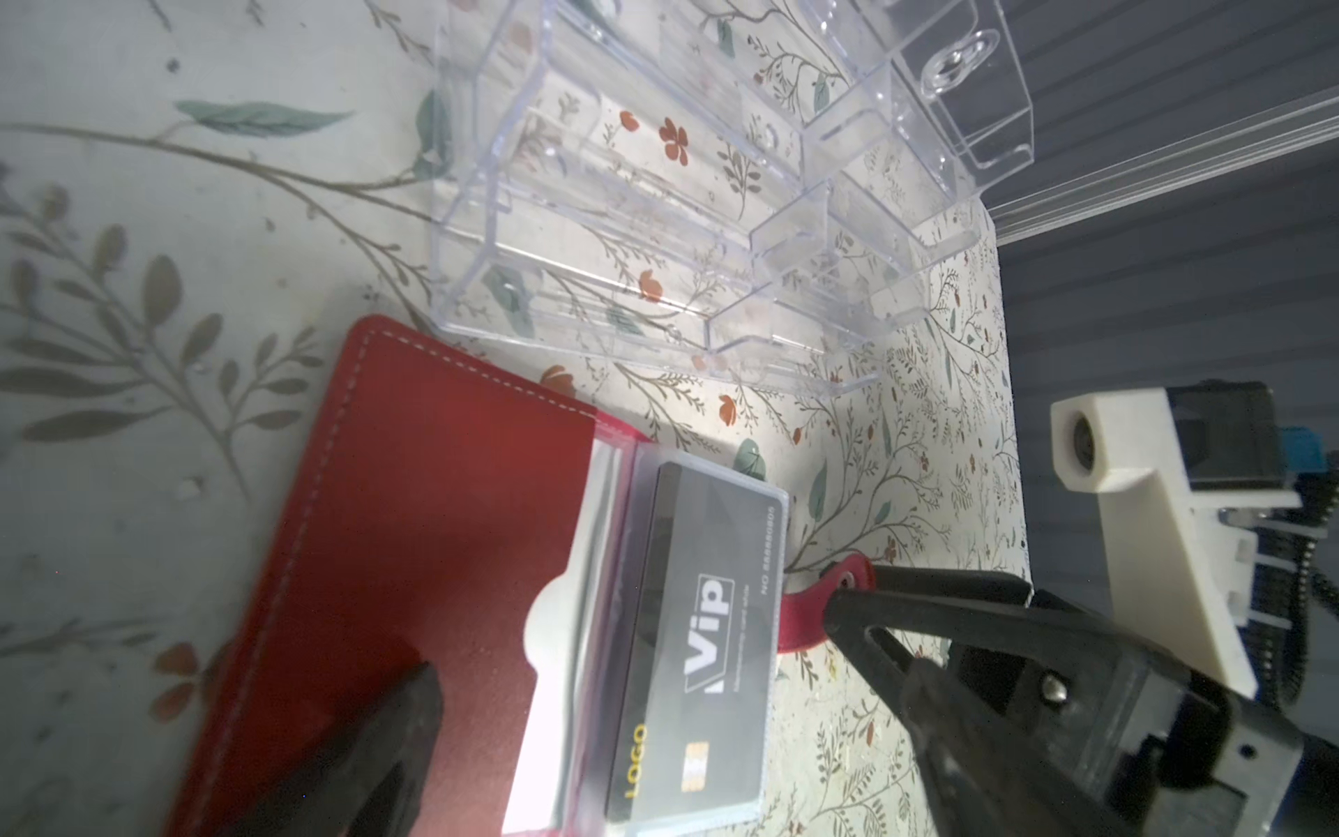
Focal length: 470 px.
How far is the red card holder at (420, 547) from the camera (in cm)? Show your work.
Real size ~ 5.9 cm
Opposite edges: (263, 571), (531, 668)
Size in pixels = sqrt((531 - 263)**2 + (668 - 571)**2) = 285 px
Depth = focal length * real size / size in pixels = 470 * 5.9 / 285 = 9.7 cm
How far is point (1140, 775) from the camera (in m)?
0.123
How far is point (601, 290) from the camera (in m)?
0.150
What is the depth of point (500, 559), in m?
0.111
